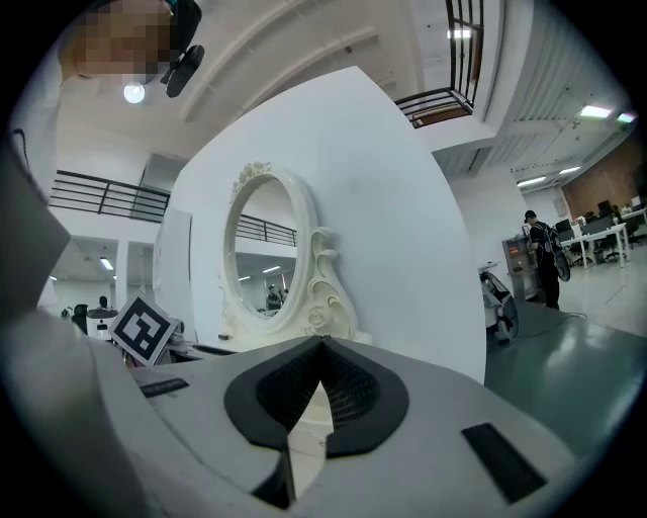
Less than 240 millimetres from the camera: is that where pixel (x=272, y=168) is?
No
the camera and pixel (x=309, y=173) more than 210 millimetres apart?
Yes
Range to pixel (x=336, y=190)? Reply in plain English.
Approximately 443 millimetres.
